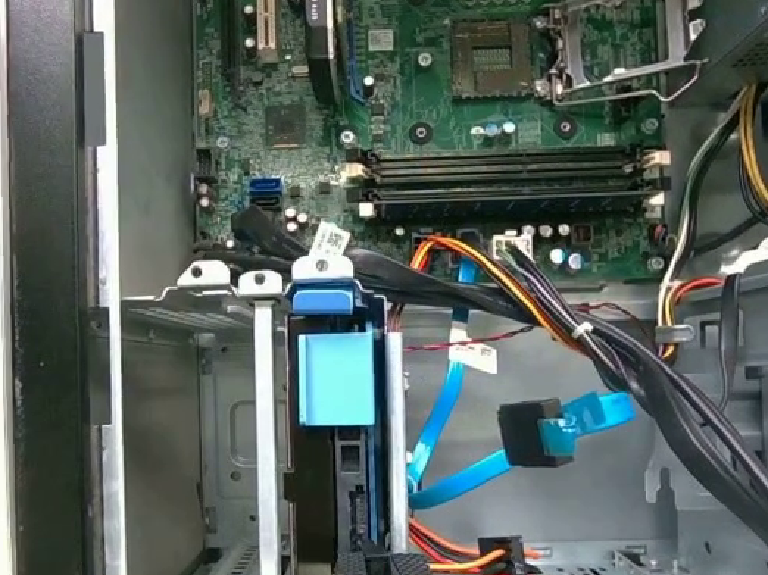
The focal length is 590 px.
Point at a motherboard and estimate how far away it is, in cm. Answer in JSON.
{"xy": [397, 121], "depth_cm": 30.6}
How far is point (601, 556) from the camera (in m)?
0.31
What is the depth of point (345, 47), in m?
0.27
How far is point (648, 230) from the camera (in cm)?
29.9
